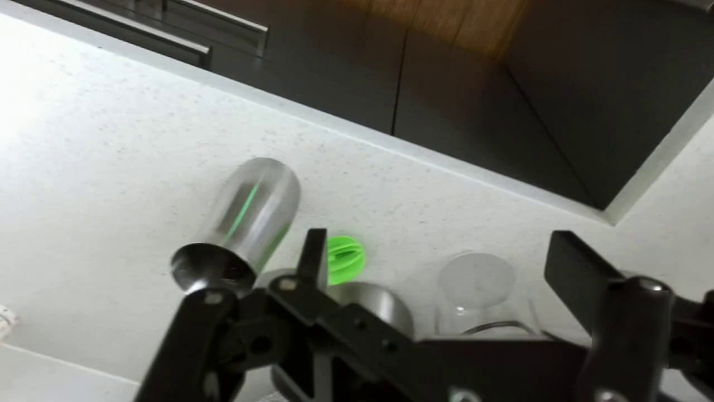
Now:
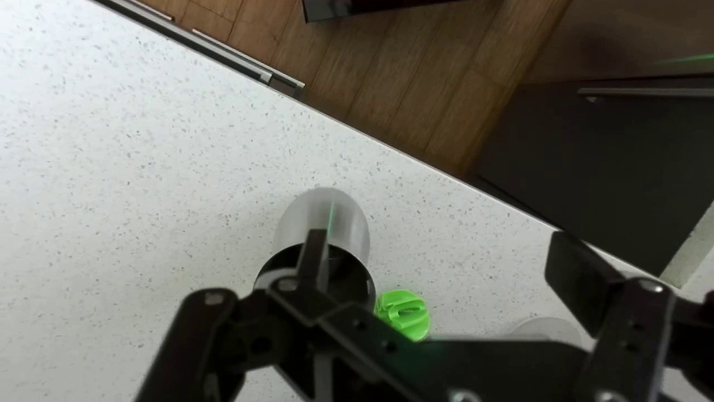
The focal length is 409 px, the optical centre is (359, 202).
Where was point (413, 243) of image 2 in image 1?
[345, 197]
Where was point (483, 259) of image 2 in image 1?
[411, 208]
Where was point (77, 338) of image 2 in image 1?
[120, 269]
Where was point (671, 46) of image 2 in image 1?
out of view
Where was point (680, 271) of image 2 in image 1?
[620, 207]
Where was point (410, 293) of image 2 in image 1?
[349, 238]
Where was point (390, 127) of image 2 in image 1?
[416, 17]
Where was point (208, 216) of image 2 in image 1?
[178, 185]
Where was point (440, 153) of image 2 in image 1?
[473, 41]
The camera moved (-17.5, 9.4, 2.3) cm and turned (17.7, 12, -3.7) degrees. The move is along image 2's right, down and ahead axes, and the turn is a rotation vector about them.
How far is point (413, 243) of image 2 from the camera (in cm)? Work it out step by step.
Same point in image 1: (345, 197)
Lens distortion: small
Corrected for the turn = (345, 197) rotated by (-17.7, -12, 3.7) degrees = (250, 325)
Disparity in x = 250 - 413 = -163 px
Pixels from centre = 250 - 359 = -109 px
Depth = (focal length * move right - pixels from centre * move ahead) / disparity = (409 * (-17.5) - (-109) * 2.3) / (-163) = (-7157.5 - (-250.7)) / (-163) = -6906.8 / (-163) = 42.4 cm
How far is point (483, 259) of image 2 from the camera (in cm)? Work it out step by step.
Same point in image 1: (411, 208)
Lens distortion: small
Corrected for the turn = (411, 208) rotated by (-17.7, -12, 3.7) degrees = (320, 340)
Disparity in x = 320 - 483 = -163 px
Pixels from centre = 320 - 359 = -39 px
Depth = (focal length * move right - pixels from centre * move ahead) / disparity = (409 * (-17.5) - (-39) * 2.3) / (-163) = (-7157.5 - (-89.7)) / (-163) = -7067.8 / (-163) = 43.4 cm
